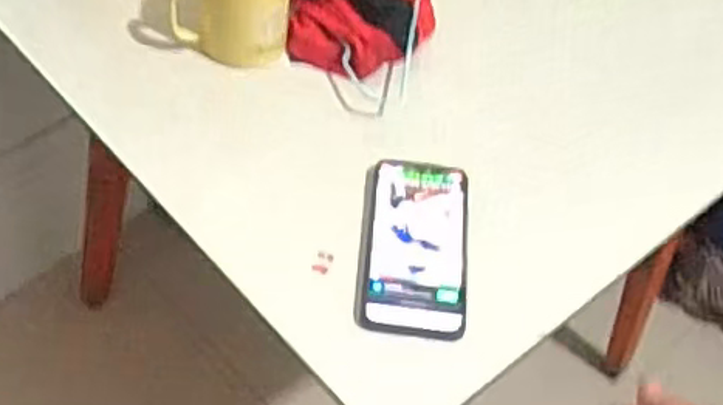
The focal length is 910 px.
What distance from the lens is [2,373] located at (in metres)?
1.458

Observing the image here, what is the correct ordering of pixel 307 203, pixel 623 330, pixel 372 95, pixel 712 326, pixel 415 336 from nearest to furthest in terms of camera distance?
1. pixel 415 336
2. pixel 307 203
3. pixel 372 95
4. pixel 623 330
5. pixel 712 326

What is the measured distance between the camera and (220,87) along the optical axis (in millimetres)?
874

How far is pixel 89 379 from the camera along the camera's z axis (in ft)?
4.856

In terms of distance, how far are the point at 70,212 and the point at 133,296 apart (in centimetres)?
17.1

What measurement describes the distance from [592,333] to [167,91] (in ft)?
3.018

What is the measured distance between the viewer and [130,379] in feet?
4.852

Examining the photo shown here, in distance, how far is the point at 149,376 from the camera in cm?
147.5

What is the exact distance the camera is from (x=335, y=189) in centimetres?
80.6

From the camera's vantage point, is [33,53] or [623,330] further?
[623,330]

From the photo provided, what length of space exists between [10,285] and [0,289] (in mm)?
17

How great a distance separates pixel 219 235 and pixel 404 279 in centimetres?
15.9

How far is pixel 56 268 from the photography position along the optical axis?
1.459 meters

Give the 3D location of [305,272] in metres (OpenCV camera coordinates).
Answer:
(-0.046, 0.058, 0.742)

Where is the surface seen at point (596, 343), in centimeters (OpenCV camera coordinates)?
(38.4, 23.3, 150.8)

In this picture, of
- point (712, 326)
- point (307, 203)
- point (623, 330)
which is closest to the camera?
point (307, 203)

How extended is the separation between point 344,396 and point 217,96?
13.30 inches

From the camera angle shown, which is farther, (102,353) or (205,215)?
(102,353)

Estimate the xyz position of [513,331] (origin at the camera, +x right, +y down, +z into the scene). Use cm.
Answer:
(11.8, 10.1, 71.4)

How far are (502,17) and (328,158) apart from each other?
0.989ft

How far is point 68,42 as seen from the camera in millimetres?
874

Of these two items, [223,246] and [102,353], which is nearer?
[223,246]

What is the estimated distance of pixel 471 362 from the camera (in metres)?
0.699
